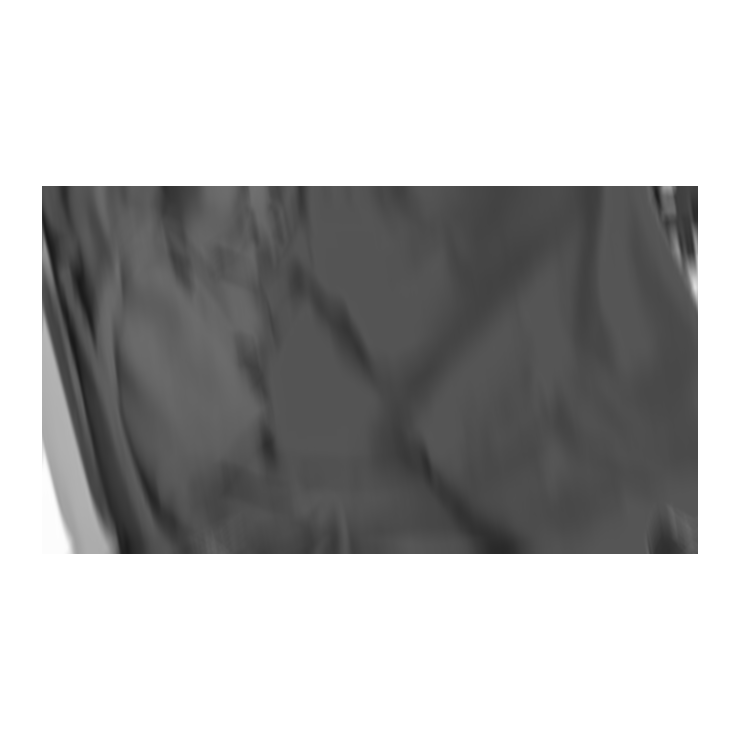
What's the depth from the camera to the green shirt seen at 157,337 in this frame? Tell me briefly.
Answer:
Looks like 12.5 inches.
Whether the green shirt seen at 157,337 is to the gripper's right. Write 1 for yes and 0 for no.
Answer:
0
